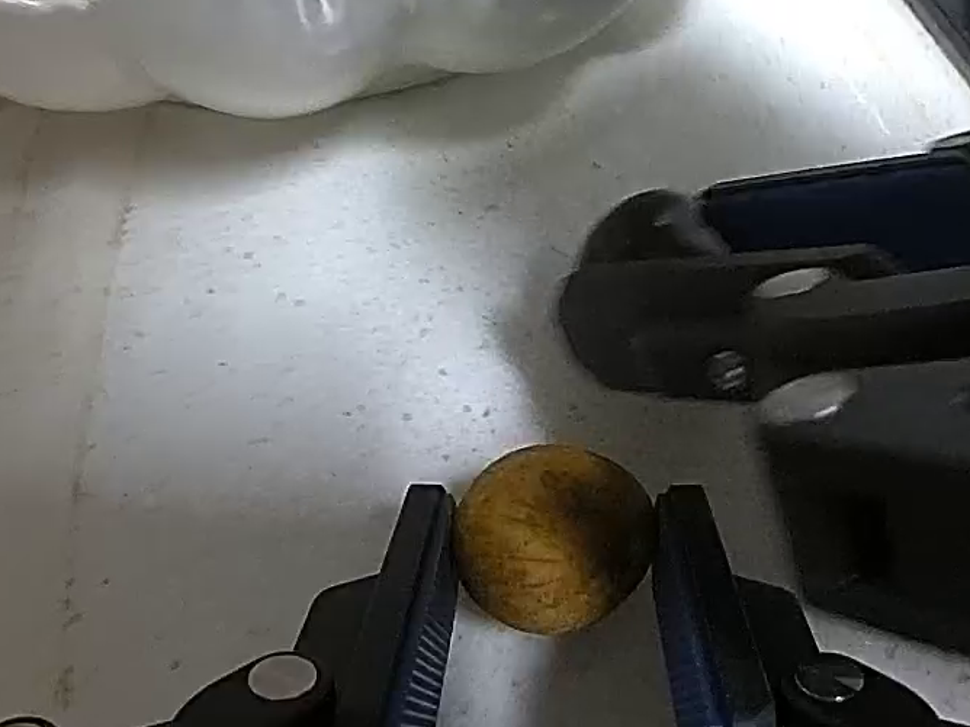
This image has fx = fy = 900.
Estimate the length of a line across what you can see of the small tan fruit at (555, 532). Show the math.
Physical size ≈ 2.6 cm
Edge pixels: (555, 444), (555, 633)
Apparent size = 633 - 444 = 189 px
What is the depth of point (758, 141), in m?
0.194
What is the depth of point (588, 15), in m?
0.163
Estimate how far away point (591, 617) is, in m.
0.116
